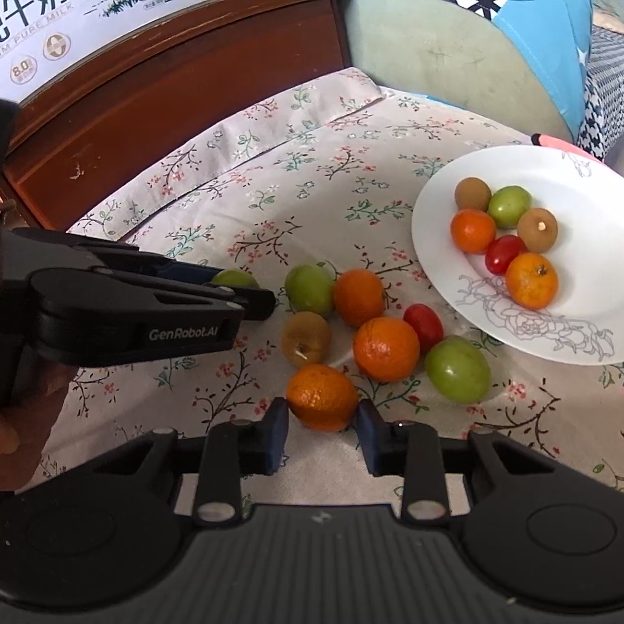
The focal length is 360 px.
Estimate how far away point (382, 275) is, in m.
0.220
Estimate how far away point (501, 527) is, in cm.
4.8
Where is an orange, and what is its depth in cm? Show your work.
Position in the image: (385, 345)
Edges: (353, 349), (420, 349)
Span in pixels = 420 - 353 = 67 px
Physical span ≈ 3.3 cm
Distance = focal length × physical span / span in pixels = 360 × 3.3 / 67 = 17.7 cm
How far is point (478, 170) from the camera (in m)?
0.251
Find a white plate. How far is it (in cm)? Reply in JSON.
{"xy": [614, 256], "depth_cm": 18.3}
